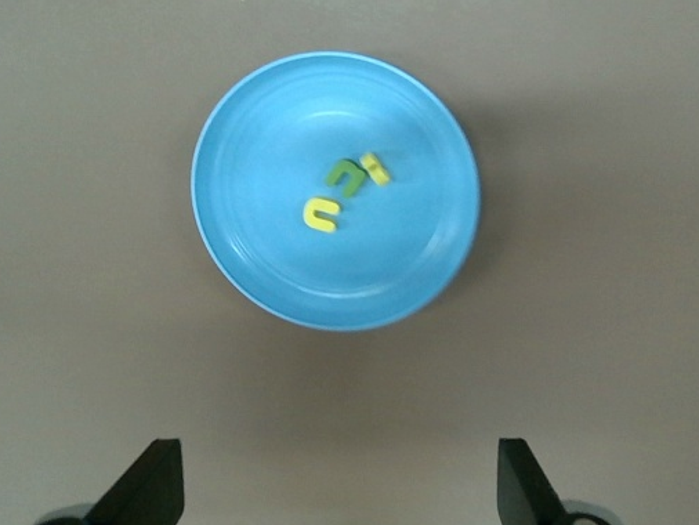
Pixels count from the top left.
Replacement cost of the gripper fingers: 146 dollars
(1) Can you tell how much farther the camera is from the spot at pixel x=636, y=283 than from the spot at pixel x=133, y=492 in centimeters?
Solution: 26.9 centimetres
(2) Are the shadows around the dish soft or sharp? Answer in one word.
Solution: Soft
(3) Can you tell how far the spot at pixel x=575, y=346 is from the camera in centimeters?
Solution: 41.8 centimetres
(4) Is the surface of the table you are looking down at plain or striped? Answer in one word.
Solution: Plain
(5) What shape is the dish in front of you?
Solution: The dish is round.
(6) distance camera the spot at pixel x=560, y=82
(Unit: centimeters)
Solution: 34.4 centimetres
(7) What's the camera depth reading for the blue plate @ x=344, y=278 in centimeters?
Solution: 40.4 centimetres
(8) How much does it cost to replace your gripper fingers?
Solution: 146 dollars
